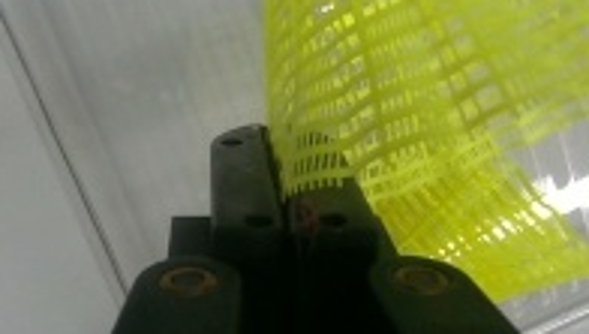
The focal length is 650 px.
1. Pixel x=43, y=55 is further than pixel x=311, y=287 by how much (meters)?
0.093 meters
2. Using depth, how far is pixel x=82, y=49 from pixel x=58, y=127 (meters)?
0.023 meters
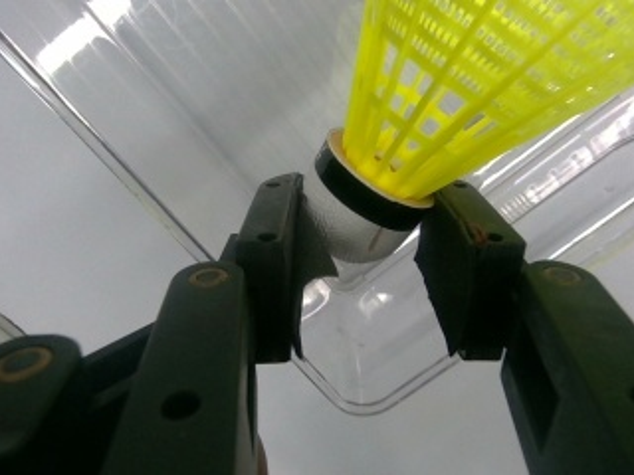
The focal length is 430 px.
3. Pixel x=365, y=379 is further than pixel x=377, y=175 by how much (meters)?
0.111 meters
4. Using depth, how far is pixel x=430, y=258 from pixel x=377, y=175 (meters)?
0.025 meters
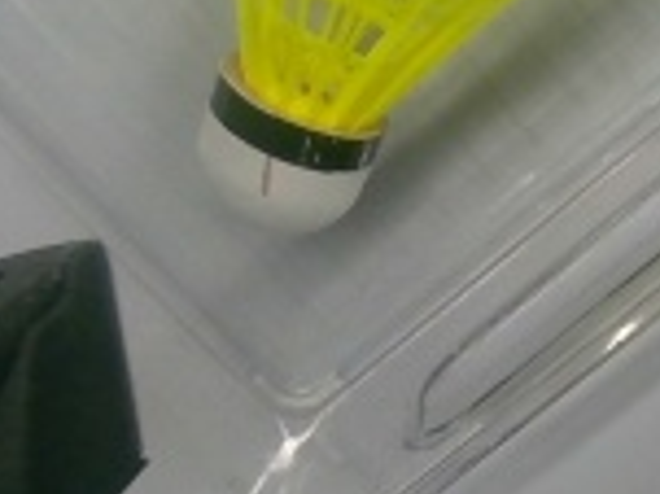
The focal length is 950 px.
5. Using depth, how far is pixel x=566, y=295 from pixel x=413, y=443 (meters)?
0.043 meters
